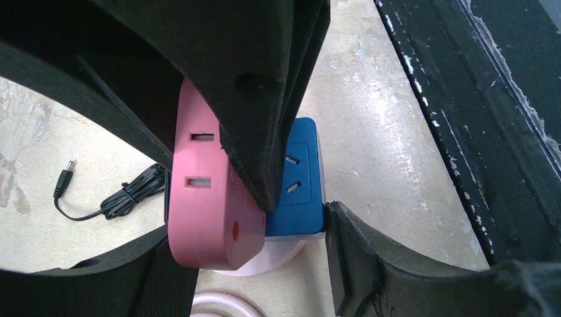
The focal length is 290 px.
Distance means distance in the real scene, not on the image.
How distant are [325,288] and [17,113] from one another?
36.3cm

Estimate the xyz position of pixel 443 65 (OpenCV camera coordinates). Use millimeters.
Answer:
(129, -78, 230)

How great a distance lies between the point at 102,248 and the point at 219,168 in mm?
226

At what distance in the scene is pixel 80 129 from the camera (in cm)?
28.2

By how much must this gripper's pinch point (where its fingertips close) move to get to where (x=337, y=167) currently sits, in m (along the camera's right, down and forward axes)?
(0.049, -0.019, 0.076)

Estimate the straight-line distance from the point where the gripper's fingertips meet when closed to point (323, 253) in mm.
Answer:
82

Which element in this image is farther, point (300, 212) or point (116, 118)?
point (300, 212)

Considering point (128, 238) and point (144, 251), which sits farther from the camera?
point (128, 238)

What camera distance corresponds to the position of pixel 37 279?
46mm

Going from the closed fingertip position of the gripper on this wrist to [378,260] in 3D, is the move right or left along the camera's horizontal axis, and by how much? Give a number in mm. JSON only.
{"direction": "right", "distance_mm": 33}

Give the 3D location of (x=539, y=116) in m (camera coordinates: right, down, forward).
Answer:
(0.183, -0.032, 0.202)

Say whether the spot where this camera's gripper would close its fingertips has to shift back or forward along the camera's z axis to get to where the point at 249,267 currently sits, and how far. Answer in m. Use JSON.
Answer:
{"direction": "forward", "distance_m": 0.050}

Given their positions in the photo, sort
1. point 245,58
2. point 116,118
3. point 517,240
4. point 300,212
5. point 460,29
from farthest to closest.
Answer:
point 460,29
point 517,240
point 300,212
point 116,118
point 245,58

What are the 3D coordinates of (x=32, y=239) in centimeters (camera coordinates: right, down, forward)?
(-22.9, 7.1, 25.4)

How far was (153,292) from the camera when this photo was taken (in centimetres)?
8.3

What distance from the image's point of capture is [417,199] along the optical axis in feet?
0.68

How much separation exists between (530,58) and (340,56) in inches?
5.67

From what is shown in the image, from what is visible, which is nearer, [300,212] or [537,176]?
[300,212]

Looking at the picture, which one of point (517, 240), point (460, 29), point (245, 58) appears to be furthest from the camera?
point (460, 29)

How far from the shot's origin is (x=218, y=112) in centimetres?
5.8

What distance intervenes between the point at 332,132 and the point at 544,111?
151 millimetres

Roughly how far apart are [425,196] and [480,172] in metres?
0.04

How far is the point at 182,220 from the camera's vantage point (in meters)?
0.07

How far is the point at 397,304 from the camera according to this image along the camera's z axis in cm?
6.2

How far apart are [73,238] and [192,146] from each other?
0.24 metres

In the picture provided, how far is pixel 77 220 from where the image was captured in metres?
0.25

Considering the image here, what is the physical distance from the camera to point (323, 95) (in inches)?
9.64
